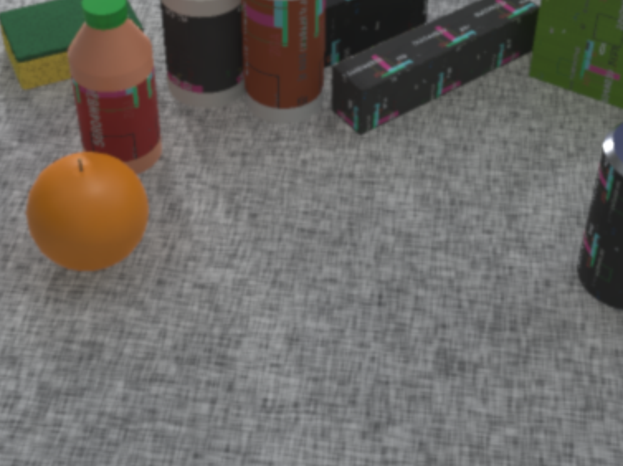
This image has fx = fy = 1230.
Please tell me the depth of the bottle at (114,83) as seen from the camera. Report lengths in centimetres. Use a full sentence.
The bottle at (114,83) lies at roughly 84.7 centimetres from the camera.
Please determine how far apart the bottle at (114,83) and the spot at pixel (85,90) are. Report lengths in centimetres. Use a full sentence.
From the bottle at (114,83) to the spot at pixel (85,90) it is 2.4 centimetres.
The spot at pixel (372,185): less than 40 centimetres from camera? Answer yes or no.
No
